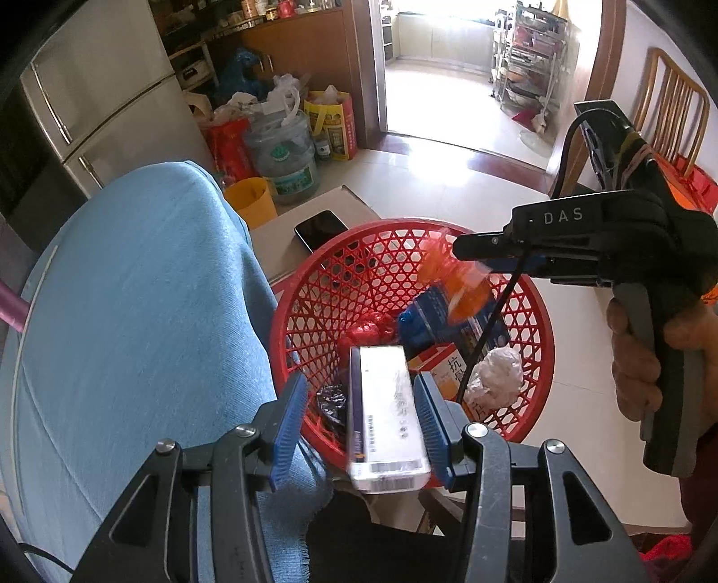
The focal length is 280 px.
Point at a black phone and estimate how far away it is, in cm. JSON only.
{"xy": [321, 228], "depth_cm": 43.2}
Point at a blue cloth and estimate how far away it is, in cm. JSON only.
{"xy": [134, 314], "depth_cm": 18.7}
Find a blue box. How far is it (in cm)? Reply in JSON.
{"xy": [430, 323], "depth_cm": 27.4}
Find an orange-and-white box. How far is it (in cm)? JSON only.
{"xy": [444, 366], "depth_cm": 22.7}
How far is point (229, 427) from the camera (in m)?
0.142
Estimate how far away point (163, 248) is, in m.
0.220
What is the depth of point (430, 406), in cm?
9.4
